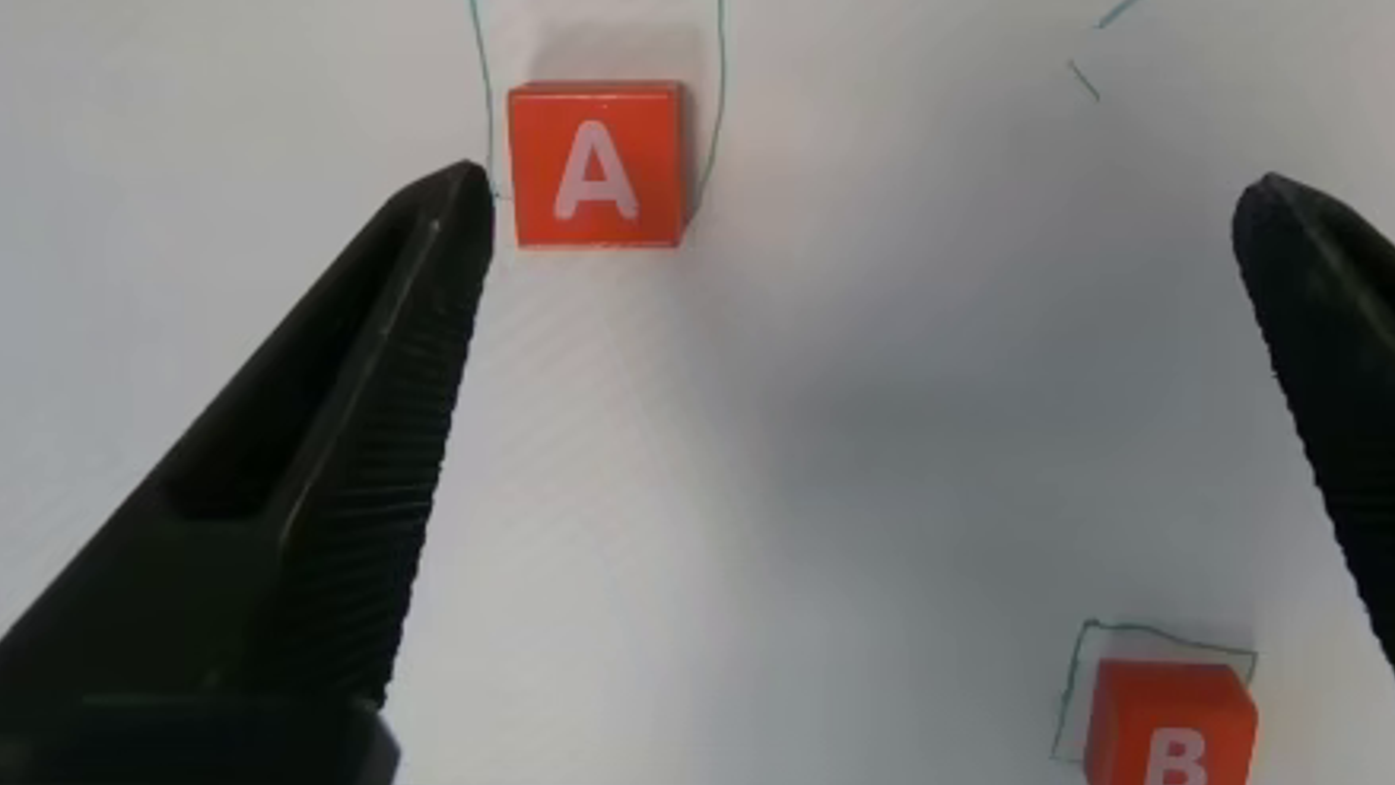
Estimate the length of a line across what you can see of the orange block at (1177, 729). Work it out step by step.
True size ≈ 3.3 cm
Opposite edges: (1091, 729), (1253, 729)
Size in the image = 1253 - 1091 = 162 px
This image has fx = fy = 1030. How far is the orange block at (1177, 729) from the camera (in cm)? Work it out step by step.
Distance = focal length * true size / size in the image = 1030 * 3.3 / 162 = 21.0 cm
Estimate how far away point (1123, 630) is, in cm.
22.4
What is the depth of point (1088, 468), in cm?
21.5
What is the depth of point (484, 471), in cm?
21.7
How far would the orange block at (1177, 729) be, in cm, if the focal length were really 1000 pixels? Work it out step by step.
Distance = focal length * true size / size in the image = 1000 * 3.3 / 162 = 20.4 cm
